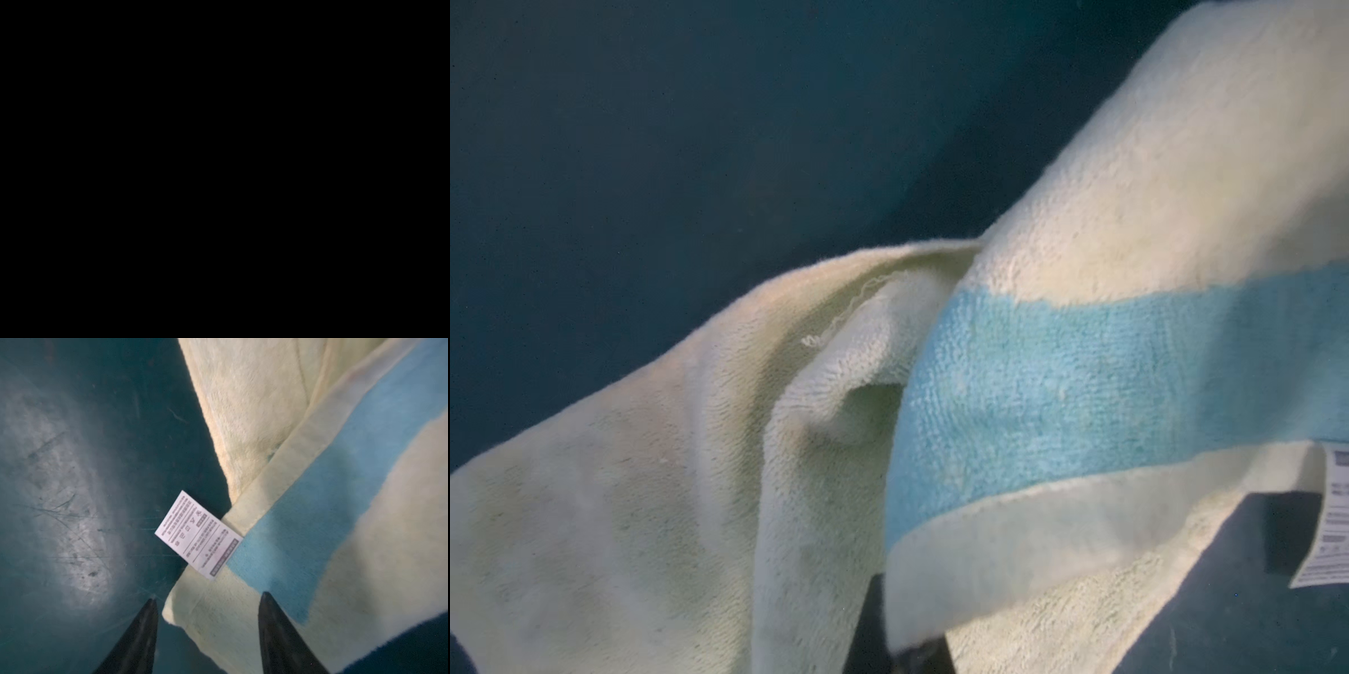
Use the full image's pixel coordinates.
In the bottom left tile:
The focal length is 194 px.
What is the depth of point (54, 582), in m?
0.11
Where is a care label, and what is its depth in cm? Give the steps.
Location: (198, 534)
Opposite edges: (167, 513), (227, 560)
Size in pixels = sqrt((227 - 167)^2 + (560 - 513)^2) = 76 px
Physical size: about 4.5 cm
Depth = focal length * physical size / size in pixels = 194 * 4.5 / 76 = 11.5 cm
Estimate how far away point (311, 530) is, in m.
0.12
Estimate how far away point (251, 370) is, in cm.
11.2
